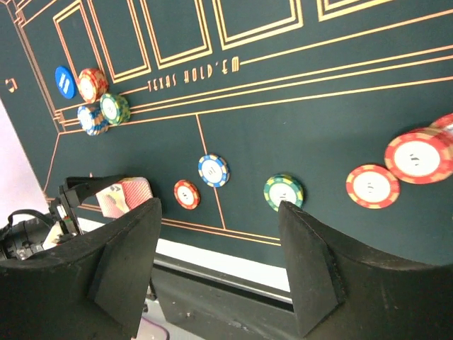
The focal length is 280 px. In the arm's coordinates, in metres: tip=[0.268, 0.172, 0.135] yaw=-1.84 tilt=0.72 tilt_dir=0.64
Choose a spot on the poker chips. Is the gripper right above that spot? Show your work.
Poker chips: pixel (283, 192)
Going straight down, the gripper lands at: (306, 136)
Offset right in the picture ~ -0.013 m
Offset up in the picture ~ -0.058 m
Picture right, in the arm's axes = (cos(yaw), sin(yaw)) = (cos(-1.84), sin(-1.84)) = (-0.266, -0.964)
Picture up, in the arm's axes = (-sin(yaw), cos(yaw)) = (0.964, -0.266)
Move = offset right * picture right + offset up * picture up = -0.013 * (-0.266, -0.964) + (-0.058) * (0.964, -0.266) = (-0.052, 0.028) m
Target = tip + move = (0.268, 0.172) + (-0.052, 0.028) = (0.216, 0.200) m
Length of the move = sqrt((-0.052)**2 + 0.028**2) = 0.059 m
Lined up (within 0.02 m)? 0.059 >= 0.02, so no
